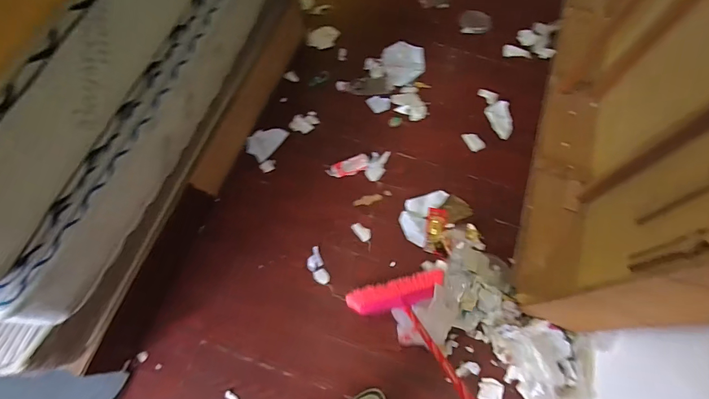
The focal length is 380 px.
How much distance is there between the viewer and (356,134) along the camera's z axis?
155.7 cm

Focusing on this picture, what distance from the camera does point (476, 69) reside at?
5.884 ft

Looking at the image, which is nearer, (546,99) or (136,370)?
(136,370)

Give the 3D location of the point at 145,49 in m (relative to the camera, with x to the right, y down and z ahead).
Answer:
(-0.451, -0.324, 0.826)

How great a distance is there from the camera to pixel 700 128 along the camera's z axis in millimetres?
935

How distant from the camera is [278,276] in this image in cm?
135.0

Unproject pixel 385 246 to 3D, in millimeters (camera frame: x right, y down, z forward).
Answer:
(112, 171, 1385)

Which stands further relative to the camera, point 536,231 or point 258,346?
point 536,231

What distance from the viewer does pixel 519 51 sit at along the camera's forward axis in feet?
5.705

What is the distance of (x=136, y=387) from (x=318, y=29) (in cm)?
155.1

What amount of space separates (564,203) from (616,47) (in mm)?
645

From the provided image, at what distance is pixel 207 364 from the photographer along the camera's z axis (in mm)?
1235

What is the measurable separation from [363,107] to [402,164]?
1.036 ft

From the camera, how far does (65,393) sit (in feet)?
3.679

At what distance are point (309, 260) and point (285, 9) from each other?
105.5 cm

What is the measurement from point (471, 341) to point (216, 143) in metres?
1.102

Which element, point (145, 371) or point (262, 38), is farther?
point (262, 38)

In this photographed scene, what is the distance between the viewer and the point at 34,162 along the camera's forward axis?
2.154 ft

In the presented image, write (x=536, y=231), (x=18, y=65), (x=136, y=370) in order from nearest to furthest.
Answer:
(x=18, y=65), (x=136, y=370), (x=536, y=231)

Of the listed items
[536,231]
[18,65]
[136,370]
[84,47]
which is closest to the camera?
[18,65]

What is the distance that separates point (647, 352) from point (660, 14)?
3.610 feet

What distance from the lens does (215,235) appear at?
1.365 metres

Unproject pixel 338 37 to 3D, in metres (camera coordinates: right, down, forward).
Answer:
(-0.072, -0.745, 1.758)
